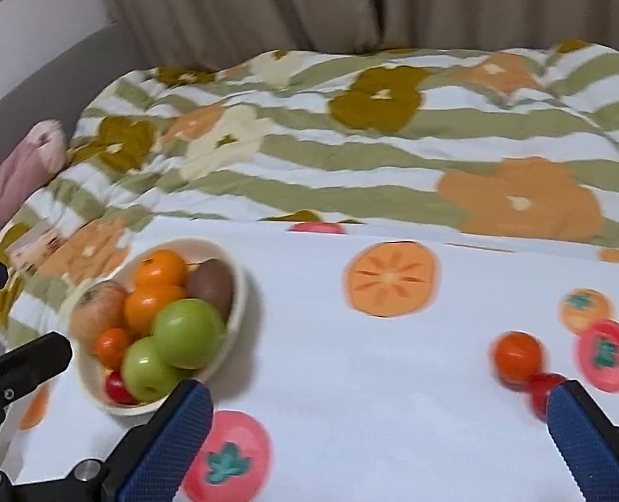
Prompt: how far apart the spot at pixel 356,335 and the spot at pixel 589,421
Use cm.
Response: 24.4

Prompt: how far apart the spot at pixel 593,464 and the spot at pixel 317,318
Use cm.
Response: 27.6

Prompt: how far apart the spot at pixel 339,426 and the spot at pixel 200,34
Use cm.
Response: 157.7

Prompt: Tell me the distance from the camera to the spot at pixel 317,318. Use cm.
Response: 33.6

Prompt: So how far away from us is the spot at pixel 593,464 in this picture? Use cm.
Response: 6.7

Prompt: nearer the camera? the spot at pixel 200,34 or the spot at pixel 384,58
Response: spot at pixel 384,58

